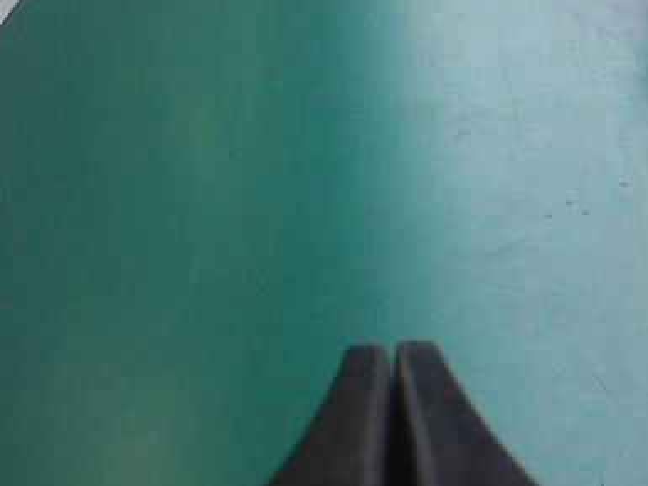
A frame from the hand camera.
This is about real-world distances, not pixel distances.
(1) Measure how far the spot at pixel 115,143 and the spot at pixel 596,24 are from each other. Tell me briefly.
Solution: 30.0 cm or so.
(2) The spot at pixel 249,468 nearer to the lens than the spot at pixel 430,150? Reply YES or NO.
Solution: YES
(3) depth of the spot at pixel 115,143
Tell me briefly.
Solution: The camera is 48.0 cm from the spot at pixel 115,143.
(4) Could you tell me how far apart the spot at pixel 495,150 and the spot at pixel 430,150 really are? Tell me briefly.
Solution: Somewhere around 3.5 cm.
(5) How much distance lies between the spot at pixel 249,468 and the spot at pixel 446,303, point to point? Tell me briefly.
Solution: ~10.6 cm
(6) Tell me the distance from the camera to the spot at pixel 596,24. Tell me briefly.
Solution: The depth is 50.3 cm.
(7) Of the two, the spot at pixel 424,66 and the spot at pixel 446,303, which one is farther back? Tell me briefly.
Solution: The spot at pixel 424,66 is the farther one.
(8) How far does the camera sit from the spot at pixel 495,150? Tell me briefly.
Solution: It's about 42.9 cm away.
